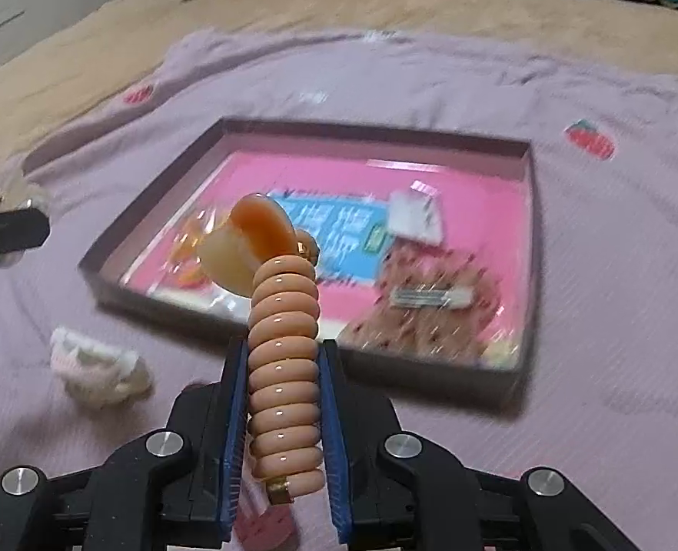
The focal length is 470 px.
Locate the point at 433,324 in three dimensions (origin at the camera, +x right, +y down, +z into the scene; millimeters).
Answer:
(53, 27, 260)

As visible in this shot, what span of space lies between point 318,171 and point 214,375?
220 mm

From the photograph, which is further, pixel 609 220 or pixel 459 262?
pixel 609 220

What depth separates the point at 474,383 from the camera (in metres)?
0.236

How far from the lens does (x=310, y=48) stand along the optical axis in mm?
629

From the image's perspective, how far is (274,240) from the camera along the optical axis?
0.423ft

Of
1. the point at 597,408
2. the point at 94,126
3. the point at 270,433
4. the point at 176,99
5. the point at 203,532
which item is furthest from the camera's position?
the point at 176,99

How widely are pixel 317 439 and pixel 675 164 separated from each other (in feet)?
1.496

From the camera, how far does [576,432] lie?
225 mm

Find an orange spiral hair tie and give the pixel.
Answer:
(283, 348)

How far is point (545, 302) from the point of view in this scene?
0.956ft

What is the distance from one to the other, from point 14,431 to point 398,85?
0.516 m

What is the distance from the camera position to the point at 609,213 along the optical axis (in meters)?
0.338

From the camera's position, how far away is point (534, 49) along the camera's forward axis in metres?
0.602

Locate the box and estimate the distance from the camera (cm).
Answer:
[164, 194], 39.2 cm

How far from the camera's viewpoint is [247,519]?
0.689ft

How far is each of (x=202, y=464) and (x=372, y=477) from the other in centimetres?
2.9

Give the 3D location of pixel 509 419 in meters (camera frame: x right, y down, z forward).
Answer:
(0.094, 0.079, 0.239)

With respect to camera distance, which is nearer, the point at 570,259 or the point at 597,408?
the point at 597,408
